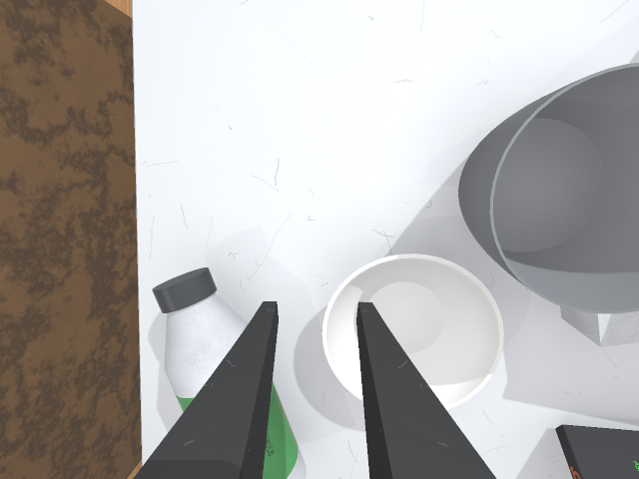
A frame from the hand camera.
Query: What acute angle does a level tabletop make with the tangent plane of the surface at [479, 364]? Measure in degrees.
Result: 59
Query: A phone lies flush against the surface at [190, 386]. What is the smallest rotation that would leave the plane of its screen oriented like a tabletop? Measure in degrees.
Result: 3
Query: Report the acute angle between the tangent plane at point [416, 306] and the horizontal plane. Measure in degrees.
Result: 0
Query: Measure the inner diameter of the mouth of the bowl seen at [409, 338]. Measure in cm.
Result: 8.6
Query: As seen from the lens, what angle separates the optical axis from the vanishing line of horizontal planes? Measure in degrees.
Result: 76
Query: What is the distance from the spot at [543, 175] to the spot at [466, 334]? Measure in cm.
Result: 9.1
